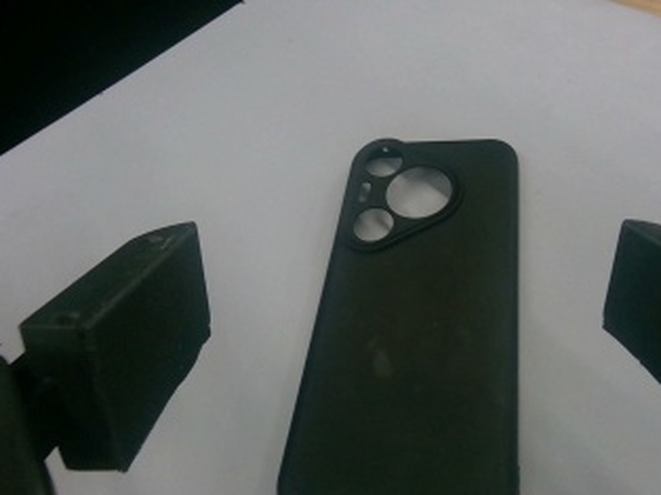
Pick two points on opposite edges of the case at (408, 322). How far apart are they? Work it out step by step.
Physical size: about 7.5 cm
Edges: (316, 322), (516, 322)
Apparent size = 516 - 316 = 200 px
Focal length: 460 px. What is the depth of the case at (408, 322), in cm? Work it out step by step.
Distance = focal length * physical size / apparent size = 460 * 7.5 / 200 = 17.2 cm
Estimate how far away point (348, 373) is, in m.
0.17
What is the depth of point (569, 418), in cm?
15.3
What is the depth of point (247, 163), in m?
0.25
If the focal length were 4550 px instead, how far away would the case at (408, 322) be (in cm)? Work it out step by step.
Distance = focal length * physical size / apparent size = 4550 * 7.5 / 200 = 170.6 cm
